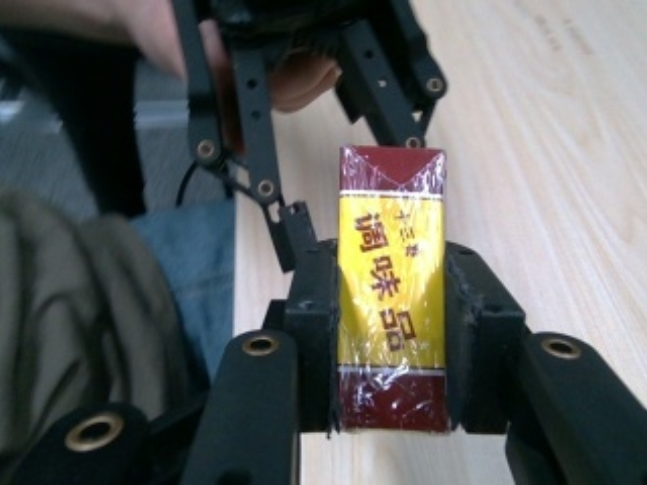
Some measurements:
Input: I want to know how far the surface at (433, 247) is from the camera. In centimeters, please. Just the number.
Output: 9.2
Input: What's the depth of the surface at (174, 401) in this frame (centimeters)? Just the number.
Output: 29.5
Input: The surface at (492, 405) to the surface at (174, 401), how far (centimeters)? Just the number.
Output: 26.6
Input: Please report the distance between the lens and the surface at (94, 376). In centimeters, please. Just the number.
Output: 27.2
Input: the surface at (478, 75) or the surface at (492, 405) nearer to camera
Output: surface at (492, 405)
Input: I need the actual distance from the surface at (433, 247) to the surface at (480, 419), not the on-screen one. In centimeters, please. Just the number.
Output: 3.4
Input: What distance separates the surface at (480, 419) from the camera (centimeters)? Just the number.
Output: 7.7
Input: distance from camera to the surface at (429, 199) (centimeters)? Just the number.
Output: 9.3
